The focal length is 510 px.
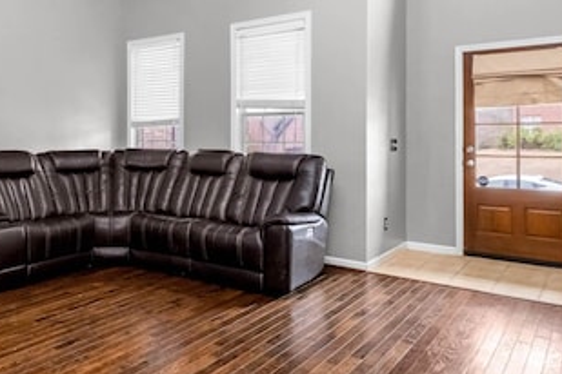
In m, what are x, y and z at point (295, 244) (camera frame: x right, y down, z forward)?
(0.07, 0.42, 4.12)

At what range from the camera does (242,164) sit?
493cm

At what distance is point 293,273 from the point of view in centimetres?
416

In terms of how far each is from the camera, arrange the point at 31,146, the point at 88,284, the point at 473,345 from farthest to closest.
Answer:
the point at 31,146 > the point at 88,284 > the point at 473,345

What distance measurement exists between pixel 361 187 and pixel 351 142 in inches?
16.8

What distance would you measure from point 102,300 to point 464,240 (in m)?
3.66

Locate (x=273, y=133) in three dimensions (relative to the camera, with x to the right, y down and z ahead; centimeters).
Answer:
(-11, -58, 546)

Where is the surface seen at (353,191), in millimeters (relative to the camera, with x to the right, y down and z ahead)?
(625, 16, 5008)

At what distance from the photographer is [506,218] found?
217 inches

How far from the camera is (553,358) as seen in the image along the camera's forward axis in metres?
3.38

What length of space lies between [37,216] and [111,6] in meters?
3.06

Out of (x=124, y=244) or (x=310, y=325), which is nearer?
(x=310, y=325)

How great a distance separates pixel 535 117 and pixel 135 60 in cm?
437

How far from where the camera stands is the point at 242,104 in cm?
553

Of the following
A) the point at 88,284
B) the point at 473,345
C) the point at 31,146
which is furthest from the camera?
the point at 31,146

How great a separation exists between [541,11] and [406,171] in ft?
6.36

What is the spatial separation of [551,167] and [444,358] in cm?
281

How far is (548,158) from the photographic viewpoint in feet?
17.4

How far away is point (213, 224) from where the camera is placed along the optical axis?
4401 mm

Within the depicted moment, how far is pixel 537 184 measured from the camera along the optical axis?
5.38 metres

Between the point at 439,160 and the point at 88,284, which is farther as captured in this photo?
the point at 439,160

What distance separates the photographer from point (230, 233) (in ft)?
13.8

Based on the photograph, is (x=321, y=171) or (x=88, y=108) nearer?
(x=321, y=171)
